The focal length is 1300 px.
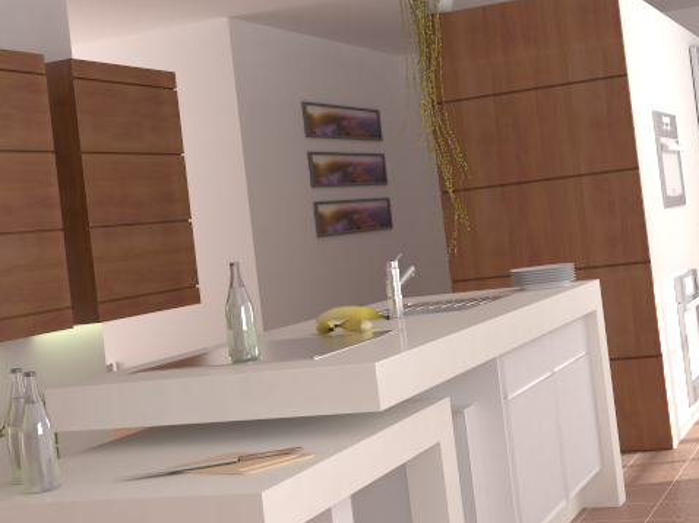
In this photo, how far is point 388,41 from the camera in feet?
32.5

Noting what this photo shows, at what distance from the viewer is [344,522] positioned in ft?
9.19

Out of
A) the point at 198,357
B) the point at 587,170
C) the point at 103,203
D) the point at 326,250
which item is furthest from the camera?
the point at 326,250

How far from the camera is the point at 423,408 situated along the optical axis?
3040mm

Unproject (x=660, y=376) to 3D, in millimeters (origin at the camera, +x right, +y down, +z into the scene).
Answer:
(1315, 485, 5460)

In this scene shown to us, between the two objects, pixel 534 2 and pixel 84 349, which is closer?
pixel 534 2

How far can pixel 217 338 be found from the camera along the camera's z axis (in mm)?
8257

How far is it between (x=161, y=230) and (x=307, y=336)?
2.96m

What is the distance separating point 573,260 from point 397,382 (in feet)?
9.61

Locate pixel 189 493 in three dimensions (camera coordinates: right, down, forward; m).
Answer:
(-0.28, 0.41, 2.35)

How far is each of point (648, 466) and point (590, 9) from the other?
1.93m

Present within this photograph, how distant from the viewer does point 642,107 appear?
5683mm

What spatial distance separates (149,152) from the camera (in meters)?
6.41

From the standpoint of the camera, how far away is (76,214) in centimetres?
592

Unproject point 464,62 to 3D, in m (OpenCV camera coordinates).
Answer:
(0.51, -0.89, 5.71)

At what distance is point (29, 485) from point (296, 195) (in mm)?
6260

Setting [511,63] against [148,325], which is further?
[148,325]

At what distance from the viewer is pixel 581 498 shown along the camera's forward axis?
15.2ft

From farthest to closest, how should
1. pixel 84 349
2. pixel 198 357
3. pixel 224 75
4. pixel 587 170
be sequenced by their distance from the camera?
pixel 224 75 → pixel 84 349 → pixel 587 170 → pixel 198 357

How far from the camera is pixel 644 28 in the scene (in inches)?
234

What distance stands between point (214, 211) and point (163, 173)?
5.59 ft

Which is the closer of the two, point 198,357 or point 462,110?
point 198,357

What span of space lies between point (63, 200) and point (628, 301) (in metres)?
2.56
